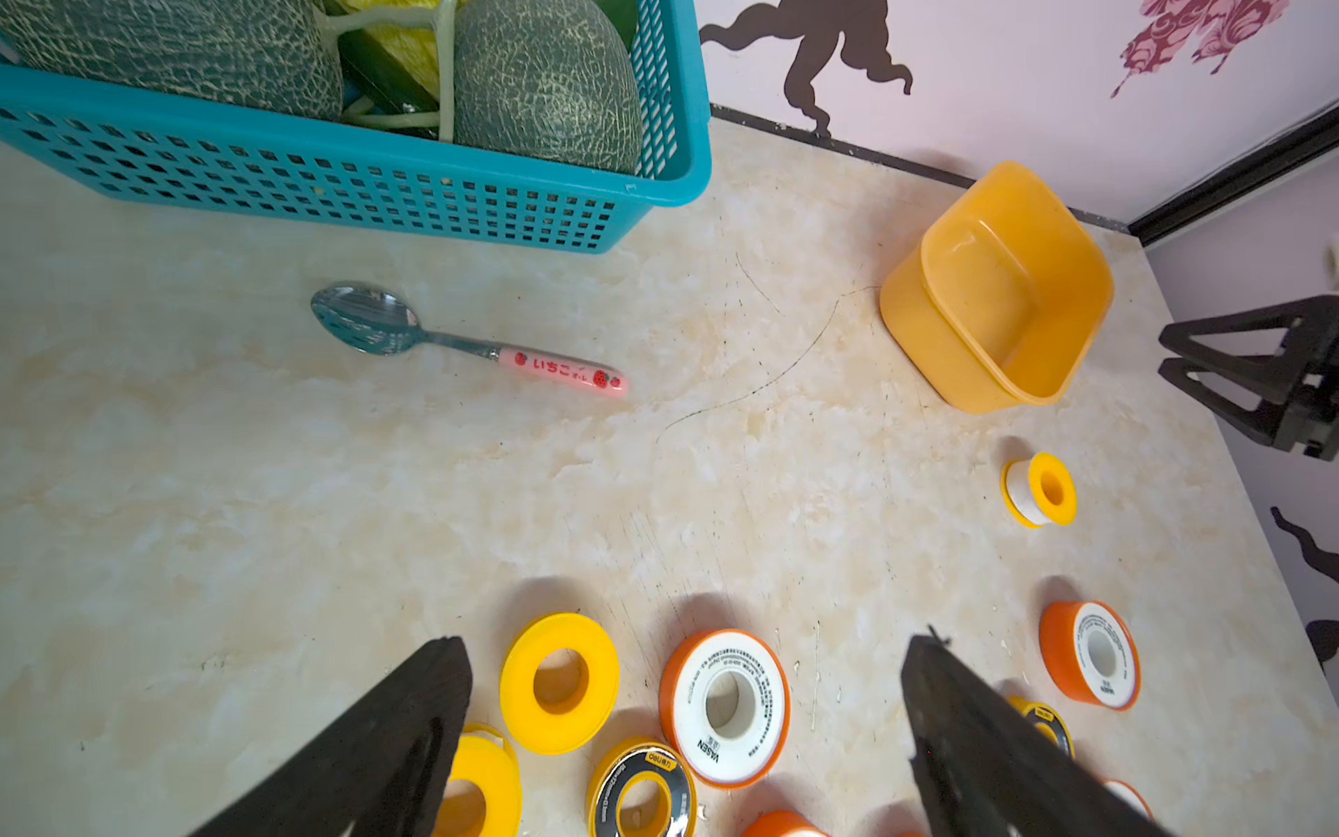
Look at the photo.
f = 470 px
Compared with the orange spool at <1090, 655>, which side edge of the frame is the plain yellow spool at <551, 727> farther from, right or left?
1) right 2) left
1
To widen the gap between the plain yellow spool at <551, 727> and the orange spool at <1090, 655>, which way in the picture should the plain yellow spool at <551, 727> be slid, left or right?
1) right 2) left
2
